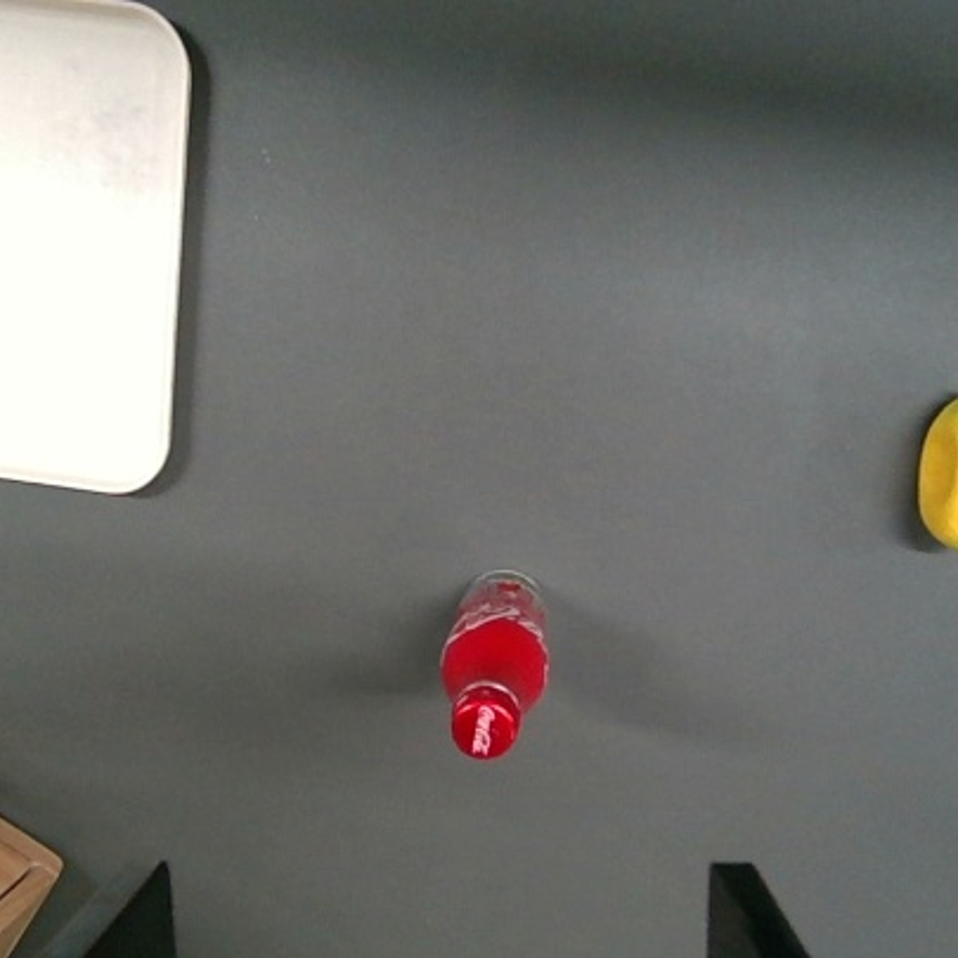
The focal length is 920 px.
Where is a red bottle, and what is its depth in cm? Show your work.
Pixel: (493, 663)
Endpoints: (441, 664), (547, 664)
Apparent size = 547 − 441 = 106 px
Actual size ≈ 5.0 cm
Depth = focal length × actual size ÷ apparent size = 920 × 5.0 ÷ 106 = 43.4 cm
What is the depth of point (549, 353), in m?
0.52
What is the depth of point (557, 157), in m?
0.50
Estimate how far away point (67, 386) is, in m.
0.54
